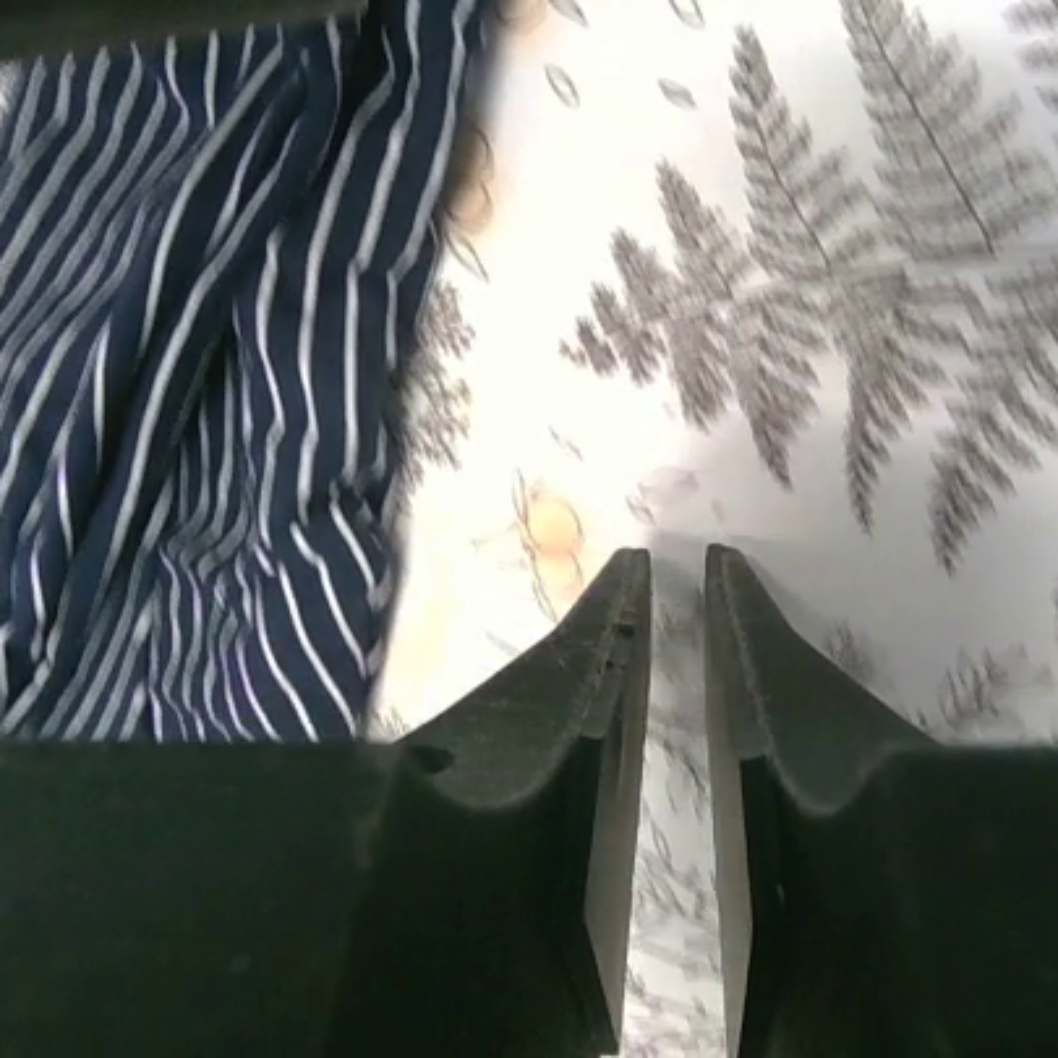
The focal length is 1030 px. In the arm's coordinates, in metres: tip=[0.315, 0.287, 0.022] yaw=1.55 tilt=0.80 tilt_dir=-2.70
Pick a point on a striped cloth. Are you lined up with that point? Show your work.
Striped cloth: at (118, 536)
Going straight down, the gripper lands at: (696, 561)
Offset right in the picture ≈ -0.102 m
Offset up in the picture ≈ -0.003 m
Picture right, in the arm's axes = (cos(yaw), sin(yaw)) = (cos(1.55), sin(1.55)) = (0.021, 1.000)
Picture up, in the arm's axes = (-sin(yaw), cos(yaw)) = (-1.000, 0.021)
Move = offset right · picture right + offset up · picture up = -0.102 · (0.021, 1.000) + (-0.003) · (-1.000, 0.021) = (0.001, -0.102) m
Goal = tip + move = (0.315, 0.287) + (0.001, -0.102) = (0.316, 0.185) m
Distance to move = √(0.001² + (-0.102)²) = 0.102 m
Lined up (within 0.02 m)? 0.102 ≥ 0.02, so no
